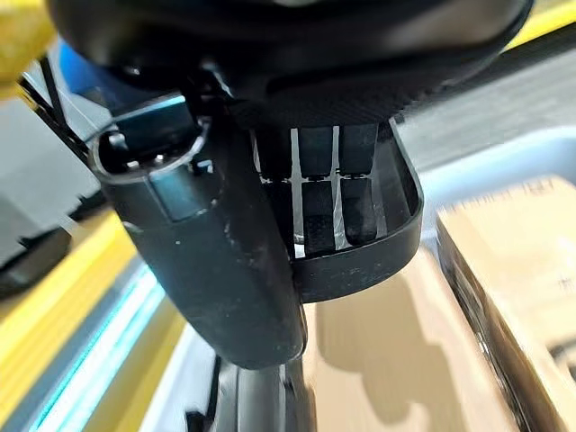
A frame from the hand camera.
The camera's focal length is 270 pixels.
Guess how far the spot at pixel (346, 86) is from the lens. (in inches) 2.1 inches
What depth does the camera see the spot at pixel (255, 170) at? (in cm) 6.9 centimetres
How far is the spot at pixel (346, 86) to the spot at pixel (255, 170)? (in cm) 2.9 centimetres
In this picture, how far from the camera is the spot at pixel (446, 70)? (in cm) 5.0 centimetres
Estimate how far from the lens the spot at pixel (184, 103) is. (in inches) 2.0 inches
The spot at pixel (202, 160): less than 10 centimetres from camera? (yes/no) yes
